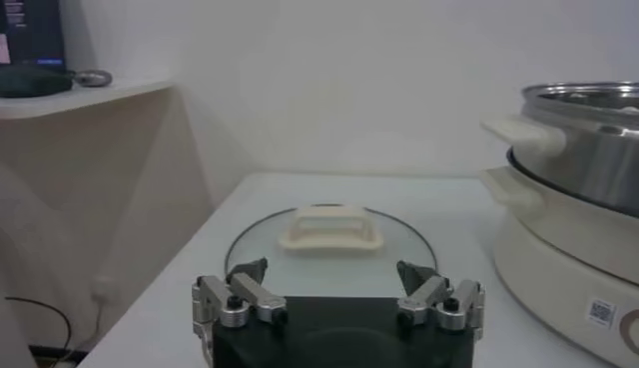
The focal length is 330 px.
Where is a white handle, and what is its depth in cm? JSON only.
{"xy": [533, 137], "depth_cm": 28.2}
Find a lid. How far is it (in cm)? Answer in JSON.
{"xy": [591, 96], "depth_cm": 40.0}
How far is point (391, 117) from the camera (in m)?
0.68
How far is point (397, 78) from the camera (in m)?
0.65
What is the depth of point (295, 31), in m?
0.64
